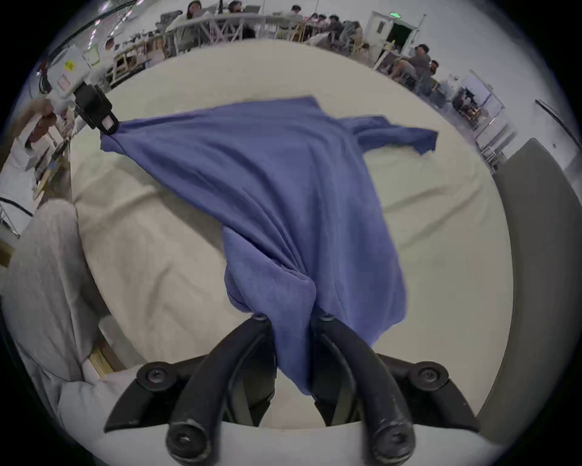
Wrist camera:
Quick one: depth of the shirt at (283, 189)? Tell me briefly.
The distance from the camera to the shirt at (283, 189) is 0.133 m.

